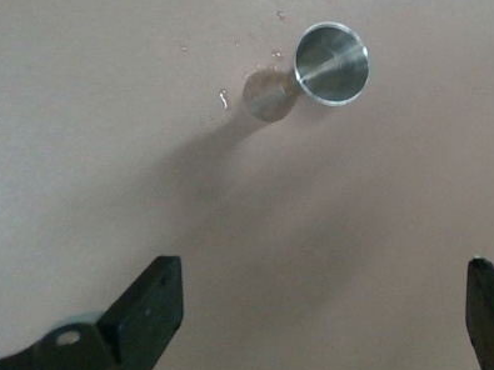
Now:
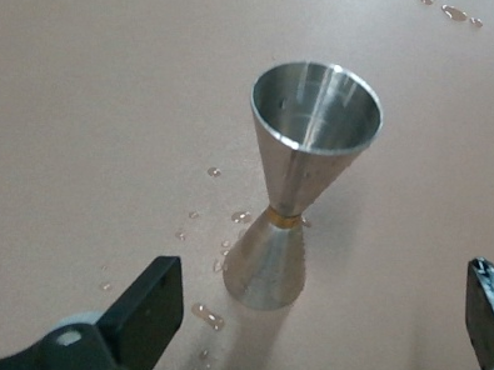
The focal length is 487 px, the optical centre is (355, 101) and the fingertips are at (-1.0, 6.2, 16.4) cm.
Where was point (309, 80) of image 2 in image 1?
[344, 39]
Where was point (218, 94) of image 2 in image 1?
out of view
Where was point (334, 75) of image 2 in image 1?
[360, 51]
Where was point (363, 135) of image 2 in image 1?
[348, 95]
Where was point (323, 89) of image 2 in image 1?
[350, 52]
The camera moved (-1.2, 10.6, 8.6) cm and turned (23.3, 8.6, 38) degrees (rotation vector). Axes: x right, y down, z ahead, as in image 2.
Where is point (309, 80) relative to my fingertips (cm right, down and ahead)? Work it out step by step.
In image 1: (344, 39)
Lens distortion: small
Corrected for the turn = (344, 39) rotated by (-23.3, -8.6, -38) degrees = (301, 273)
Parallax in y = 273 − 80 = 193 px
Pixels from centre = 273 − 101 = 172 px
Depth = (focal length × move down − pixels from centre × move ahead) ÷ parallax = (487 × 10.6 − 172 × 8.6) ÷ 193 = (5162.2 − 1479.2) ÷ 193 = 3683 ÷ 193 = 19.1 cm
Right of the camera = (x − centre x) × depth ÷ focal length = (309 − 355) × 19.1 ÷ 487 = -1.8 cm
Down from the camera = (y − centre y) × depth ÷ focal length = (80 − 101) × 19.1 ÷ 487 = -0.8 cm
Offset = (right, down, depth) − fingertips = (-1.8, -0.8, 19.1) − (-1.0, 6.2, 16.4) = (-0.8, -7.0, 2.7) cm
Is that point where the fingertips would close? no
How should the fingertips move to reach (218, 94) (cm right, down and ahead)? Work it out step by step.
In image 1: out of view, so can't triangulate
Depth ≈ 32.9 cm
Right of the camera = (x − centre x) × depth ÷ focal length = (218 − 355) × 32.9 ÷ 487 = -9.3 cm
Down from the camera = (y − centre y) × depth ÷ focal length = (94 − 101) × 32.9 ÷ 487 = -0.5 cm
Offset = (right, down, depth) − fingertips = (-9.3, -0.5, 32.9) − (-1.0, 6.2, 16.4) = (-8.3, -6.7, 16.5) cm
Is that point where the fingertips would close? no
